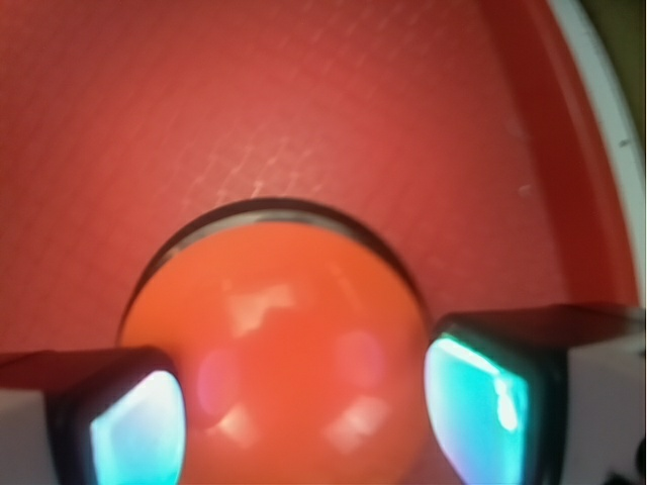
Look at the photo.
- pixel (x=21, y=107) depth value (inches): 4.0
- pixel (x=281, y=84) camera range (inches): 4.2
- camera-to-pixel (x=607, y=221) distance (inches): 3.7
